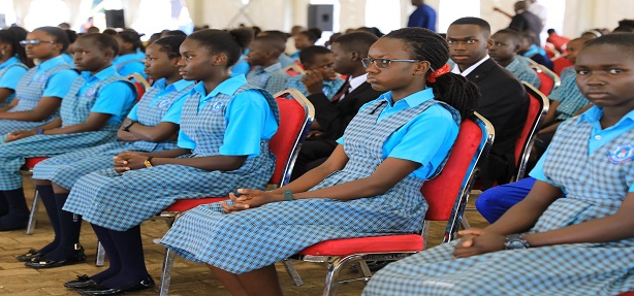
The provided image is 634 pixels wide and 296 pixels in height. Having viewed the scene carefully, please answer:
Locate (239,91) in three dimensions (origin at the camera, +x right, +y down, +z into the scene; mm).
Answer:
(-303, -221, 3737)

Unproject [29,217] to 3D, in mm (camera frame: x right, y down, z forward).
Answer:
(-1574, 379, 5255)

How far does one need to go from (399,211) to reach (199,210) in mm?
625

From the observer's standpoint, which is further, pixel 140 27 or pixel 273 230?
pixel 140 27

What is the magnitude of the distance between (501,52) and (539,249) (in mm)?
4209

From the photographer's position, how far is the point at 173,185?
3653 millimetres

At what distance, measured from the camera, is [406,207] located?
9.90ft

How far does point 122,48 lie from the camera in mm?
7936

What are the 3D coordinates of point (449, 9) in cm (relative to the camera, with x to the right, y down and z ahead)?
(199, -208, 1445)

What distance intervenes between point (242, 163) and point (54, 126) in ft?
6.02

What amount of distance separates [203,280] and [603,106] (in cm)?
216

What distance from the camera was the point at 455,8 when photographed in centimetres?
1438

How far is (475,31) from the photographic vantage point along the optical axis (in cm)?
456

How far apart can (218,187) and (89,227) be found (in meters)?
1.82

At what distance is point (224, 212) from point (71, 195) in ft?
3.55

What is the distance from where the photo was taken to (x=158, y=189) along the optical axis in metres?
3.65

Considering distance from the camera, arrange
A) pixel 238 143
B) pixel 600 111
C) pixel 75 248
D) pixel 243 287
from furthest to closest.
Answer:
pixel 75 248
pixel 238 143
pixel 243 287
pixel 600 111

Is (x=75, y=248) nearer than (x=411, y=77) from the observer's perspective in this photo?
No

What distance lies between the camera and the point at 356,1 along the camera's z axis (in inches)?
627

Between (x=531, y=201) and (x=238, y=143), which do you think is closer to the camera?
(x=531, y=201)

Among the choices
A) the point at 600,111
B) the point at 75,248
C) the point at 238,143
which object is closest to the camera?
the point at 600,111

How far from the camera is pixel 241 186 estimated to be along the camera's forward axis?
3773mm

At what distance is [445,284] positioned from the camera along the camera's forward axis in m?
2.13
